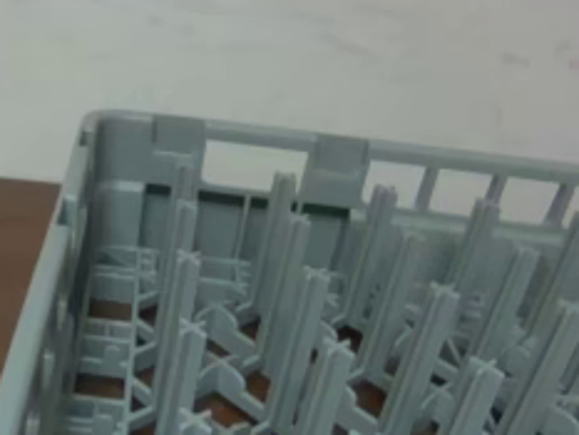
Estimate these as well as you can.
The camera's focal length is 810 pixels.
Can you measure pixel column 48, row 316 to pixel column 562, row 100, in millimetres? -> 479 mm
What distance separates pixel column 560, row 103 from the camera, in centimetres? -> 64.0 cm
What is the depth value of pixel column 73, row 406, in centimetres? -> 34.5 cm
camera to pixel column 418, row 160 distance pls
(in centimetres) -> 50.0 cm
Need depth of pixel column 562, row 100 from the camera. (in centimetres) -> 63.9 cm
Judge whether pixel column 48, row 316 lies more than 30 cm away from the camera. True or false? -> false
